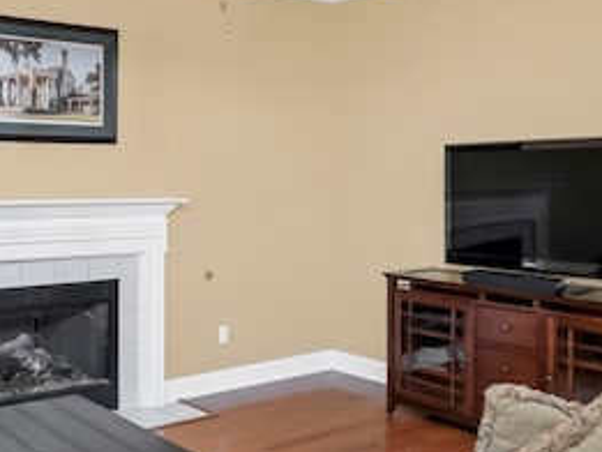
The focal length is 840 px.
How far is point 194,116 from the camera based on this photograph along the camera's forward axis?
206 inches

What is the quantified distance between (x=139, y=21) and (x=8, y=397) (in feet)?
7.52

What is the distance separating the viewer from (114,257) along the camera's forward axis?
192 inches

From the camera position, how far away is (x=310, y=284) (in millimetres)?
5923

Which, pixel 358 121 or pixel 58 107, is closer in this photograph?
pixel 58 107

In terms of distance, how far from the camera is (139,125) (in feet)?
16.3

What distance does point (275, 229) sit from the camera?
5702 millimetres

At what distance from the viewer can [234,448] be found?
14.2 feet

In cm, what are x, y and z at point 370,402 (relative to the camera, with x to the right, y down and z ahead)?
(42, 110, 524)

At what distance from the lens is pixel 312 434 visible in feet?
15.0

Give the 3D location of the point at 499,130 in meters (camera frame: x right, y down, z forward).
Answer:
(1.15, -0.56, 5.04)

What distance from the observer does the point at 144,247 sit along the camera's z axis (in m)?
4.97

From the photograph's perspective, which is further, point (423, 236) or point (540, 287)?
point (423, 236)

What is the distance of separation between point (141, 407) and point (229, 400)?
573mm

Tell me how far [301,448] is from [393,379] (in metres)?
0.88

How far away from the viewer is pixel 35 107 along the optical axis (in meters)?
4.51

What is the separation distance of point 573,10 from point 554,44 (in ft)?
0.66

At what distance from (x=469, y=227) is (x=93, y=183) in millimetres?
2198

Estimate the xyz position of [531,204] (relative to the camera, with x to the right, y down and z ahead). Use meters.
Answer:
(1.23, -0.12, 4.63)

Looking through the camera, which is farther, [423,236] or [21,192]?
[423,236]

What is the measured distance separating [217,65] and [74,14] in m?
1.02
